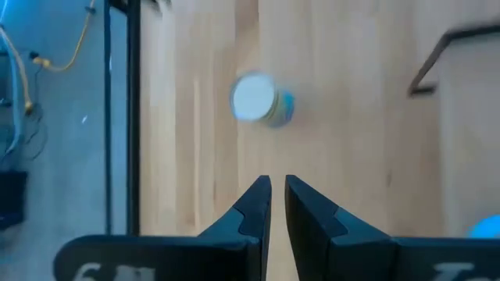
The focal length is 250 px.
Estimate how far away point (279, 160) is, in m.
0.423
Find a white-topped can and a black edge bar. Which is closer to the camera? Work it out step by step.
White-topped can: at (261, 102), depth ≈ 33.3 cm
Black edge bar: at (455, 34), depth ≈ 18.1 cm
Comparison: 18.1 < 33.3
Closer to the camera: black edge bar
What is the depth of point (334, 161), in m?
0.386
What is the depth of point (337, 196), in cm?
38.3
